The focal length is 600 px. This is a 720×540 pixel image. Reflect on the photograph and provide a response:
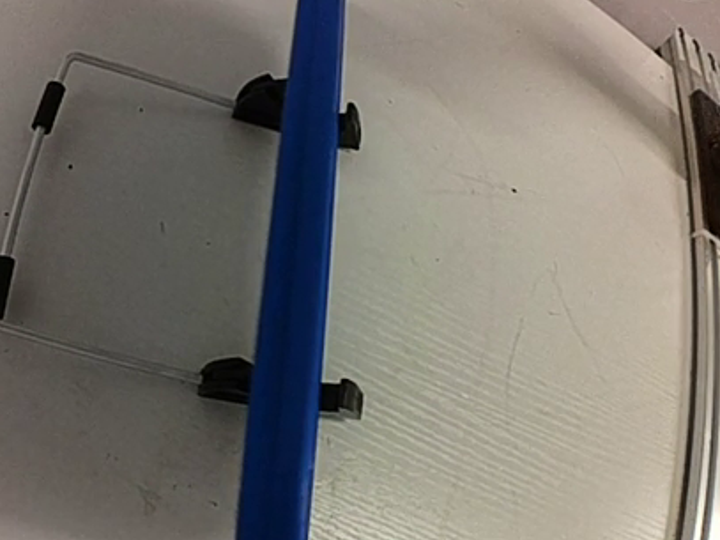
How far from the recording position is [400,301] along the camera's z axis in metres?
0.322

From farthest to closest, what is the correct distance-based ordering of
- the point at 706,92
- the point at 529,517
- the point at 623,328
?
the point at 706,92
the point at 623,328
the point at 529,517

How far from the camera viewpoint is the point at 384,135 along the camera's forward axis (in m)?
0.368

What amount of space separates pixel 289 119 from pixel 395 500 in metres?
0.249

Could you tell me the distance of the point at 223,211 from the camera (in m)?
0.300

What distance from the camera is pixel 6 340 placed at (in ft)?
0.749

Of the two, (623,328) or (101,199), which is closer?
(101,199)

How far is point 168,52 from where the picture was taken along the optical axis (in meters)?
0.327

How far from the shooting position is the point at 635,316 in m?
0.404

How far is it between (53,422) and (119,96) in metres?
0.178

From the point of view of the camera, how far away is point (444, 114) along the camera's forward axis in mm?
401

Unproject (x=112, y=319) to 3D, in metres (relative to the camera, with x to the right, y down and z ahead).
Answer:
(-0.111, 0.022, 0.254)

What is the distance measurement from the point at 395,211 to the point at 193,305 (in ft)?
0.434

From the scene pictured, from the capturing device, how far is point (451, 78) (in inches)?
16.56

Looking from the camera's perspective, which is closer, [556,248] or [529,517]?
[529,517]

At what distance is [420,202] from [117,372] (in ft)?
0.654

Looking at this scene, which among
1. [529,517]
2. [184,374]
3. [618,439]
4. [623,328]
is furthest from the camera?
[623,328]

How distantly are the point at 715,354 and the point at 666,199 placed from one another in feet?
0.471

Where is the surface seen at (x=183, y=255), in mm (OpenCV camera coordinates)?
(-85, -7, 281)

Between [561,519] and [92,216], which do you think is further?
[561,519]

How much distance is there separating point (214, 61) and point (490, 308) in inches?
8.62

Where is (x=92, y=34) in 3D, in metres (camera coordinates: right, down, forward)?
(-0.154, -0.140, 0.310)

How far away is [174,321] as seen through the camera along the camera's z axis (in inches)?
10.47
